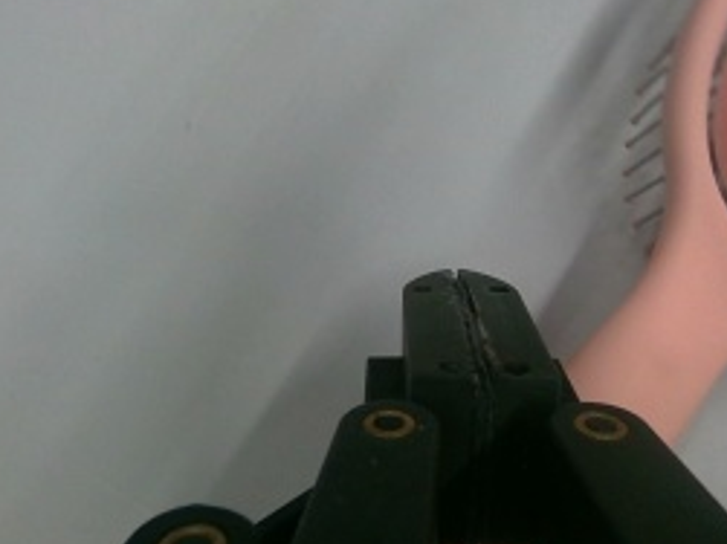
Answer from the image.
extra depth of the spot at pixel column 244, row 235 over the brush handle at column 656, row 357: 0.050m.
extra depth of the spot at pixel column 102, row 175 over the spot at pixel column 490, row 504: 0.070m.
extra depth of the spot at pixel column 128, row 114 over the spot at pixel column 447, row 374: 0.074m.
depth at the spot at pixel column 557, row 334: 0.126m.
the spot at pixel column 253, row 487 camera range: 0.127m.
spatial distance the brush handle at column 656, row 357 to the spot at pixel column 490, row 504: 0.034m.
